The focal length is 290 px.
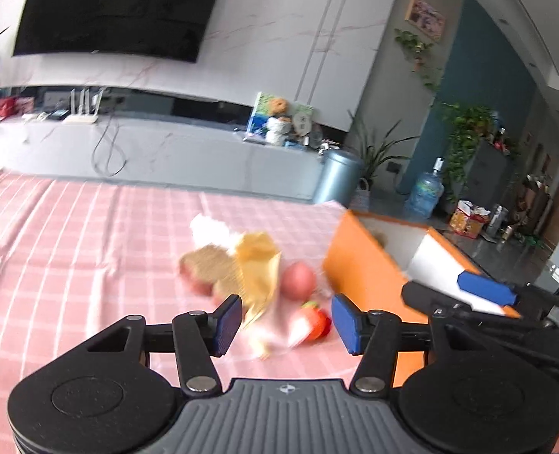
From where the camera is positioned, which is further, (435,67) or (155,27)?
(435,67)

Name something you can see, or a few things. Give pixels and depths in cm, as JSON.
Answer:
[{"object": "pink ball", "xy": [299, 279], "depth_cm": 37.1}, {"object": "yellow packet", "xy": [256, 272], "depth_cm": 34.6}, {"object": "pink checked cloth", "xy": [73, 244], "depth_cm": 34.6}, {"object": "orange box", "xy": [366, 279], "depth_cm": 36.9}, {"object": "strawberry toy", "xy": [314, 324], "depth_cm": 31.5}]

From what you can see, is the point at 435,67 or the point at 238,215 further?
the point at 435,67

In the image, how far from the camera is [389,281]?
0.326 meters

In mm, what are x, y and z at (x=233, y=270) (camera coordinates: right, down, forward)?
(-58, 55, 361)

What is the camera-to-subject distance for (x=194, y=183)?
5.179ft

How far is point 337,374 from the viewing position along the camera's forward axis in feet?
0.985

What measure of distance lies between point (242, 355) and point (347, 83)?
6.455 feet

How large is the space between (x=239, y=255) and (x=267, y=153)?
1.381 meters

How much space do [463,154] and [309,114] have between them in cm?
160.9

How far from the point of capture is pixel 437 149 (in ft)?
7.781

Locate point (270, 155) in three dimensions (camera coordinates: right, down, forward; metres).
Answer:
(-0.055, -0.419, 1.647)

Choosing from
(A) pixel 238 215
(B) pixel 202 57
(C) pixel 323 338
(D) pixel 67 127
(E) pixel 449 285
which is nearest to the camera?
(C) pixel 323 338

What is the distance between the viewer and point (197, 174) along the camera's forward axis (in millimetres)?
1555

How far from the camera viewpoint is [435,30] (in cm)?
172.4

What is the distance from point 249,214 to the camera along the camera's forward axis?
59.0 centimetres

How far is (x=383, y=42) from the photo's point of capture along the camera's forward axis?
171.7 centimetres

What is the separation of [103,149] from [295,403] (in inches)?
62.82
